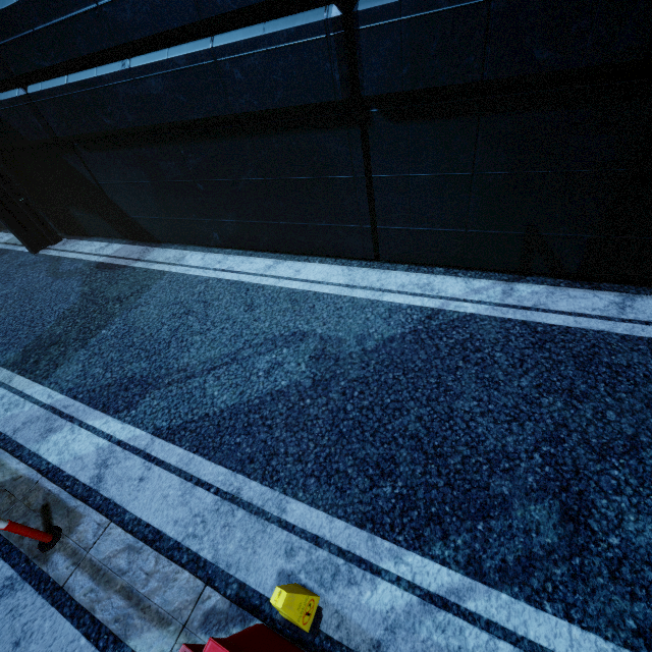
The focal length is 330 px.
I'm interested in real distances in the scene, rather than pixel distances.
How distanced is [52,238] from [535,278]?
36.3ft

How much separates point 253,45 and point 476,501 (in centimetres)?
512

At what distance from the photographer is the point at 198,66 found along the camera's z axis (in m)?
4.05

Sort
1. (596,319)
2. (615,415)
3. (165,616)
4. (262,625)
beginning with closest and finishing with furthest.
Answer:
1. (262,625)
2. (165,616)
3. (615,415)
4. (596,319)

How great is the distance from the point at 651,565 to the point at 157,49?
23.8 feet

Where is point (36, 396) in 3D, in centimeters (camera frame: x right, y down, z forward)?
(-416, 102, 468)

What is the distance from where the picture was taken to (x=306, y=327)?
4.60 metres

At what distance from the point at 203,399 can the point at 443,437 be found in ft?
9.24

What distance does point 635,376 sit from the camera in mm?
3209

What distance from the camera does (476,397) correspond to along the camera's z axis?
3.37 metres

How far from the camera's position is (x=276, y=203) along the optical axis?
5316 millimetres

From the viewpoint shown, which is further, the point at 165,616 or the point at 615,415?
the point at 615,415

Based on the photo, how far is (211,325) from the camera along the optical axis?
16.6 ft

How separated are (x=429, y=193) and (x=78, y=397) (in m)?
5.47

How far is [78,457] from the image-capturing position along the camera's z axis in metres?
3.81

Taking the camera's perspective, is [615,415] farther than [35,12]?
No

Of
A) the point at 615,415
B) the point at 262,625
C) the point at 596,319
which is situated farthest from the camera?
the point at 596,319

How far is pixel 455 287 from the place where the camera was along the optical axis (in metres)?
4.58

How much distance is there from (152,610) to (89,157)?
7482mm

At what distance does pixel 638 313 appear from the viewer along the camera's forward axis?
3709mm

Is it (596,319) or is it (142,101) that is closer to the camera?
(596,319)

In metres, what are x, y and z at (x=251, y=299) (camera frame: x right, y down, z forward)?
(-1.22, -0.44, 5.33)

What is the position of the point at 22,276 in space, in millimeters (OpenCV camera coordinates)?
(-7151, -1166, 7691)
